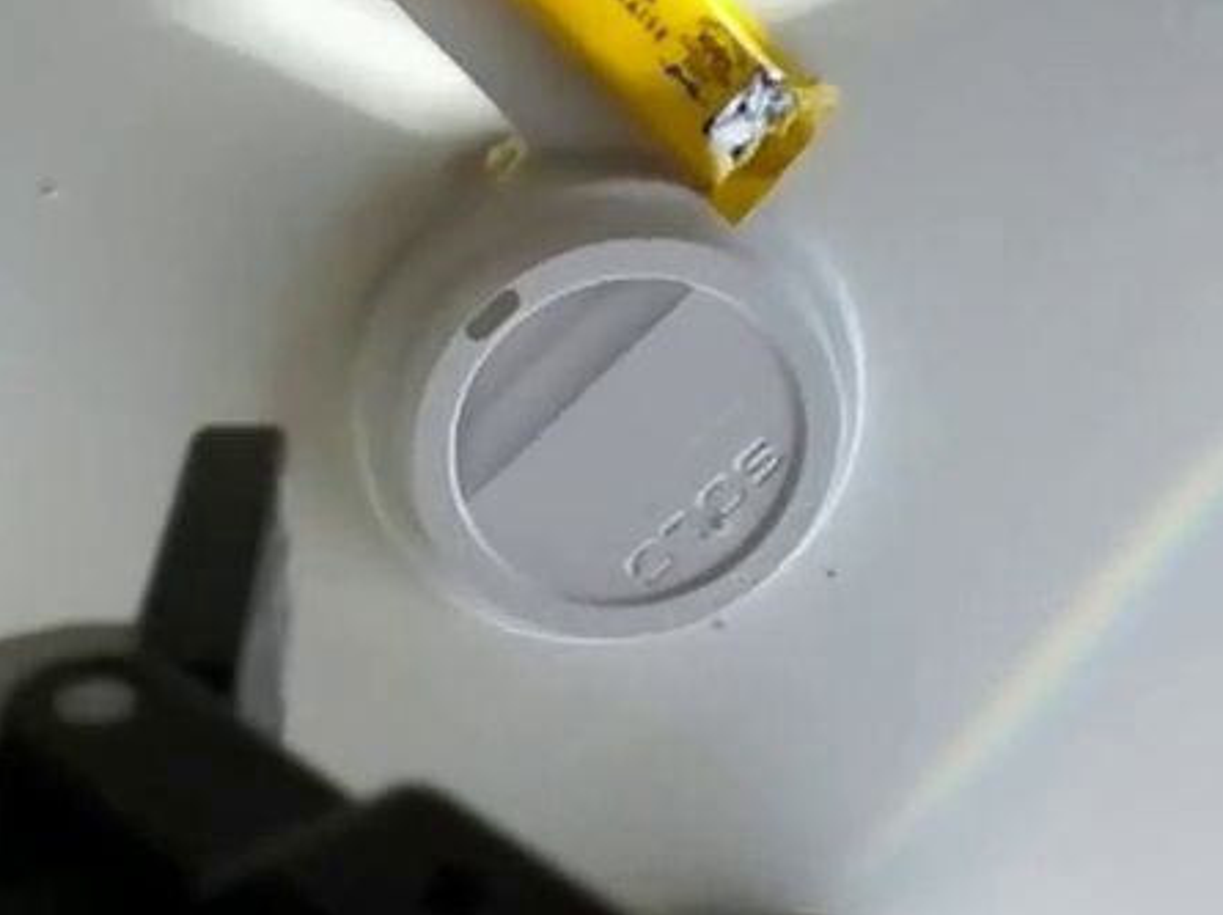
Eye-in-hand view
**Question:** Along the viewing direction, how far away is the lid located at (608,416)?
**Answer:** Looks like 14.0 inches.

**Question:** Would you mind estimating how wide the lid located at (608,416) is?
**Answer:** 3.4 inches wide.

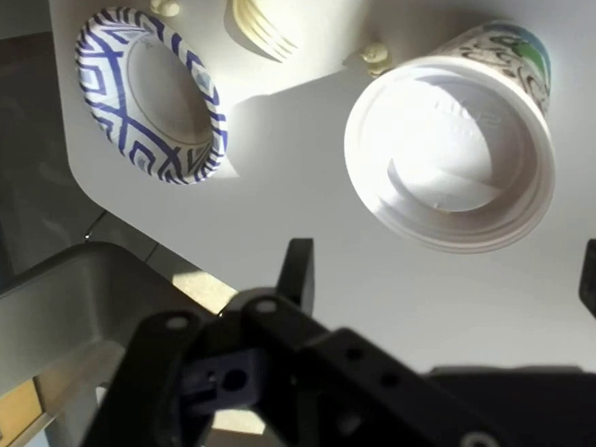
**Question:** Along the viewing direction, how far away is the patterned bowl located at (153,101)?
**Answer:** Looks like 17.8 inches.

**Question:** Would you mind estimating how wide the white lid located at (449,156) is?
**Answer:** 3.5 inches wide.

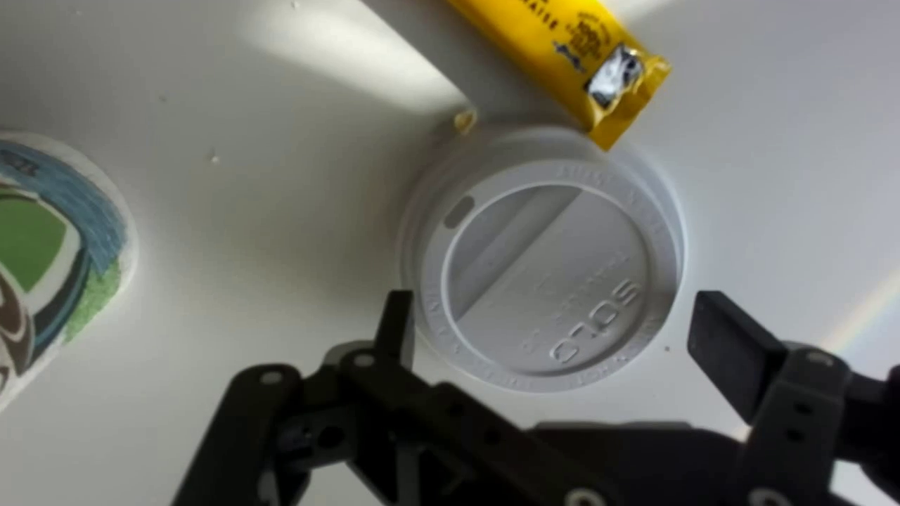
**Question:** Along the viewing direction, how far away is the yellow mayonnaise packet located at (564,39)?
**Answer:** Looks like 5.3 inches.

